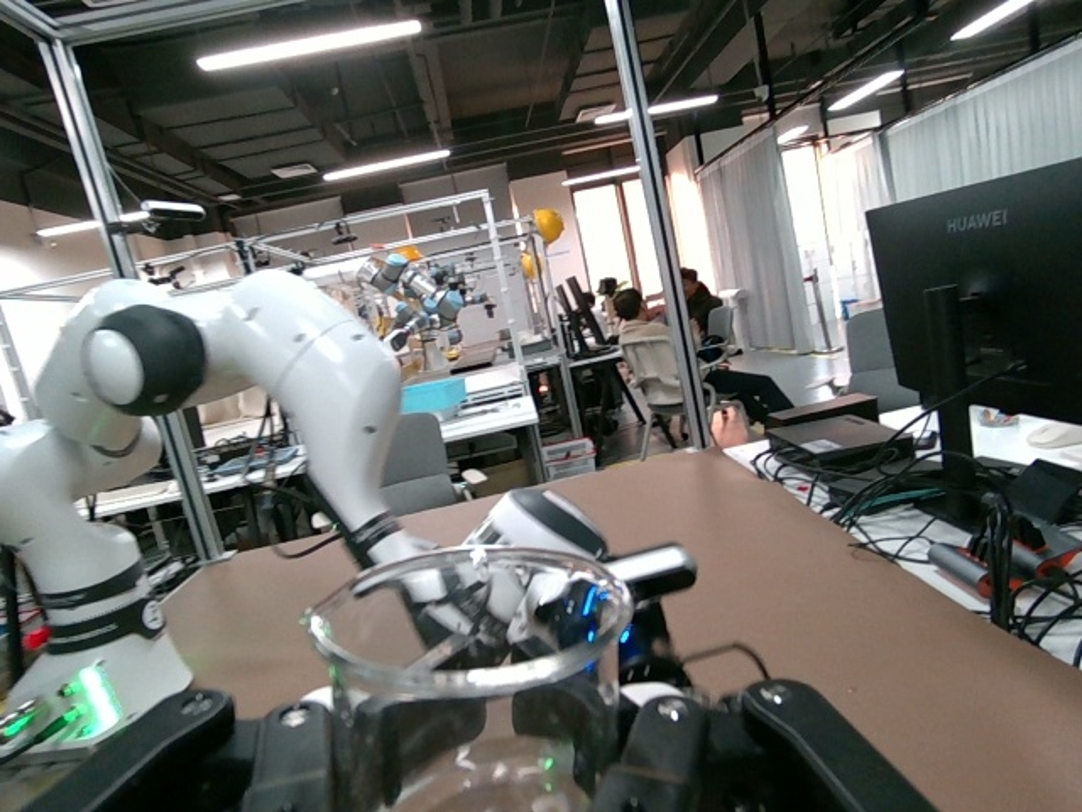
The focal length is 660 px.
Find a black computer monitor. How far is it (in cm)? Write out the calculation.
Pixel: (978, 263)
Edges: (972, 187), (1019, 412)
Size in the image = sqrt((1019 - 972)**2 + (412 - 187)**2) = 230 px
True size ~ 30.8 cm
Depth = focal length * true size / size in the image = 660 * 30.8 / 230 = 88.4 cm
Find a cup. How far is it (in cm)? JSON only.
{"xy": [470, 655], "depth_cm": 13.6}
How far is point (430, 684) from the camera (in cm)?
10.0
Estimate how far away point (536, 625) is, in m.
0.14
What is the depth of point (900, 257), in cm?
103.9
